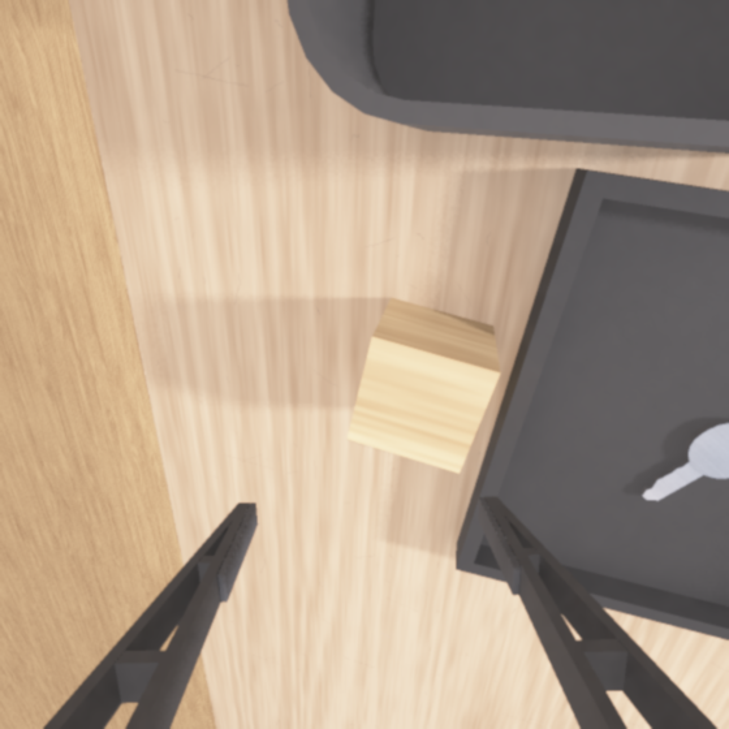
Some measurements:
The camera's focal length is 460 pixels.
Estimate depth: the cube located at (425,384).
14.6cm.

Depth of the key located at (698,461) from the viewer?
17.6cm.

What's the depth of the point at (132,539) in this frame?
176.1cm.

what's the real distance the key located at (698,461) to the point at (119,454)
172.6cm.

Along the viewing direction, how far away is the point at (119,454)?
157.2cm.

